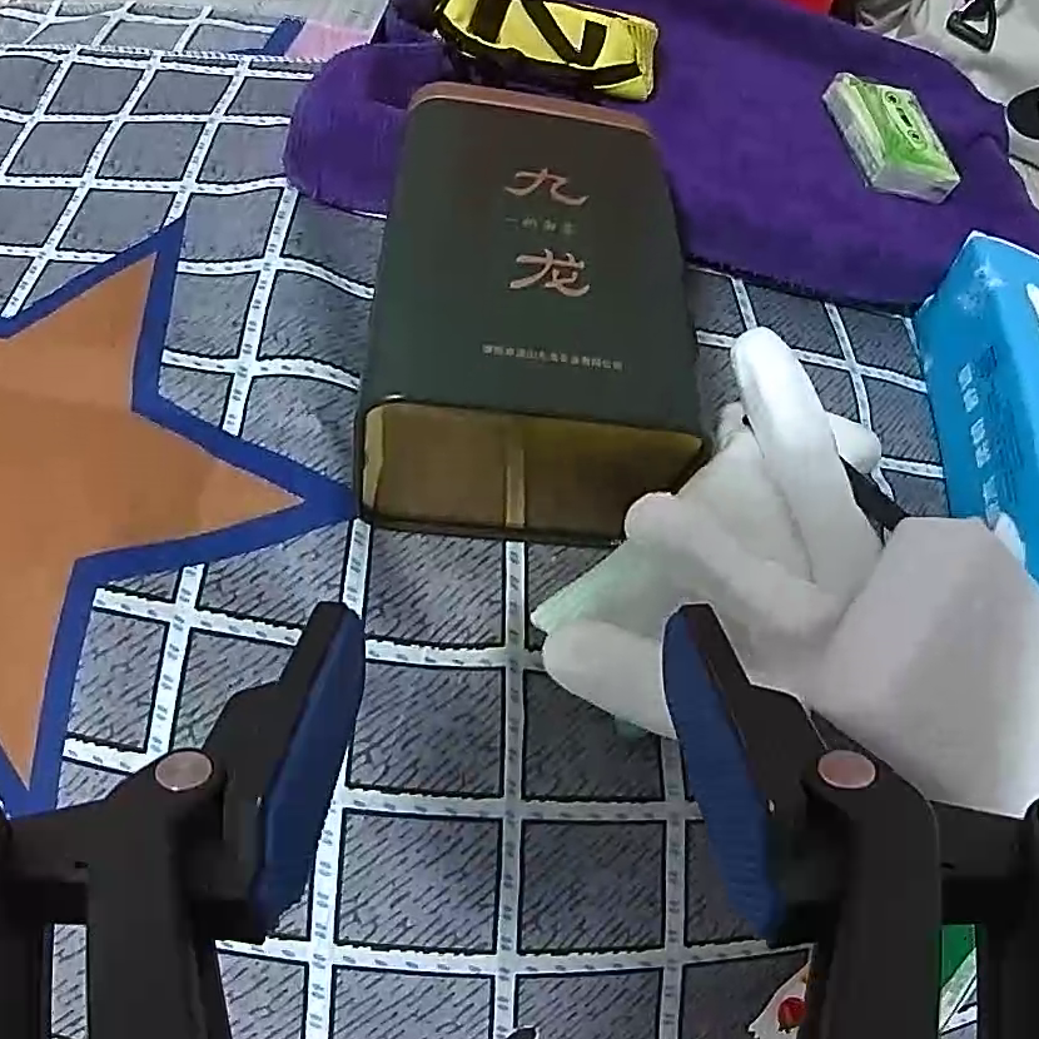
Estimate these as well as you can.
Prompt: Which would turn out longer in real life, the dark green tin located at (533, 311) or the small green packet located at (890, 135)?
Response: dark green tin

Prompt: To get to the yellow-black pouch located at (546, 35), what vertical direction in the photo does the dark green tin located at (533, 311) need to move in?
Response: up

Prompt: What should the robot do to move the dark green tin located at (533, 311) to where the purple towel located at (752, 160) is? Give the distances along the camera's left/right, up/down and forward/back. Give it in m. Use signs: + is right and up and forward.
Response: (0.104, 0.095, 0.150)

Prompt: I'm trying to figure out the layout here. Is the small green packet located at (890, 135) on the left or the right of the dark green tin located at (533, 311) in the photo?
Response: right

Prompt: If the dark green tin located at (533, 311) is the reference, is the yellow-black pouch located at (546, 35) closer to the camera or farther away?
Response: farther

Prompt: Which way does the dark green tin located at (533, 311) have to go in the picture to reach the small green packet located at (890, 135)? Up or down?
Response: up

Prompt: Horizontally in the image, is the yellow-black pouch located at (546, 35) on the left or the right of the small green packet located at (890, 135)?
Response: left

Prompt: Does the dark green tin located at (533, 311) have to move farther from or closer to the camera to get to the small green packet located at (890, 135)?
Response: farther

